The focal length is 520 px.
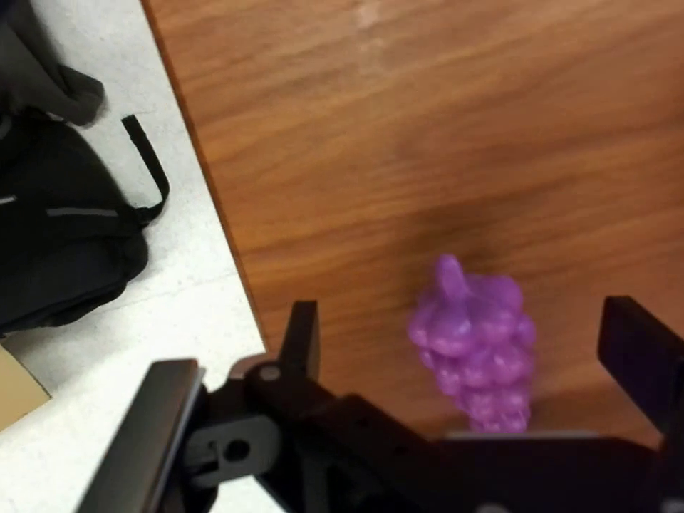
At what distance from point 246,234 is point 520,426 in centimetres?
12.6

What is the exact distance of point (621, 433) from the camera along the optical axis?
0.205 m

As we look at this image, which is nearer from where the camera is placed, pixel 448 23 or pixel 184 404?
pixel 184 404

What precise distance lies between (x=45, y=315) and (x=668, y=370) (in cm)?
83.9

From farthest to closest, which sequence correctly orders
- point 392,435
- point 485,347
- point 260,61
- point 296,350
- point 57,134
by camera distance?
point 57,134, point 260,61, point 485,347, point 296,350, point 392,435

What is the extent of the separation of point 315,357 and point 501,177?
99 millimetres

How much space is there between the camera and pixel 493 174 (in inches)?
7.51

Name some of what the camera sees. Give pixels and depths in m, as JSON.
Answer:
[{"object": "black backpack", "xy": [30, 229], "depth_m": 0.767}]

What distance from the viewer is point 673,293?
0.626 feet

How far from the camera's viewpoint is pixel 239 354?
1027 millimetres

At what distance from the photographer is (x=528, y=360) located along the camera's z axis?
0.171m

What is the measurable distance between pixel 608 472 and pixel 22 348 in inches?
46.02

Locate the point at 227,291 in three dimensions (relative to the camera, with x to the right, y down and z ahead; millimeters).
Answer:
(-215, 65, 1000)

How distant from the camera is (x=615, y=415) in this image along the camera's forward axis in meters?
0.204

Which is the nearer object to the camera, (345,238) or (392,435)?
(392,435)

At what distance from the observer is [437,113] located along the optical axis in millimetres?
188

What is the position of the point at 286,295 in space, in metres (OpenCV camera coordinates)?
(-0.022, 0.016, 0.212)

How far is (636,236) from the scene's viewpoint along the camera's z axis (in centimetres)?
18.7
